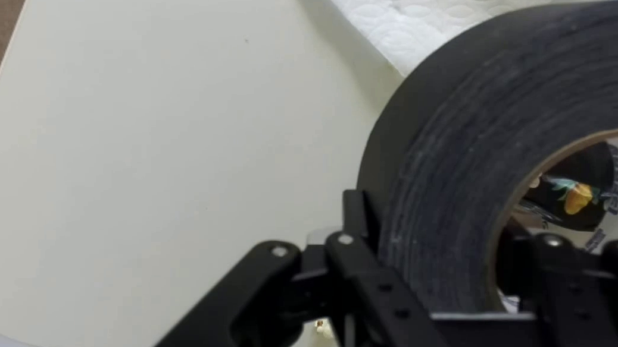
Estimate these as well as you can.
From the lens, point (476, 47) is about one hundred twenty-one millimetres away.
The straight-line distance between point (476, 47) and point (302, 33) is two hundred six millimetres.
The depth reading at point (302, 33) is three hundred ten millimetres.
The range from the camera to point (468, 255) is one hundred twenty-three millimetres.
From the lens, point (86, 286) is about three hundred forty-six millimetres away.
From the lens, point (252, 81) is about three hundred fifteen millimetres away.
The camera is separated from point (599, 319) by eighty-three millimetres.
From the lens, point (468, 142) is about one hundred eleven millimetres away.
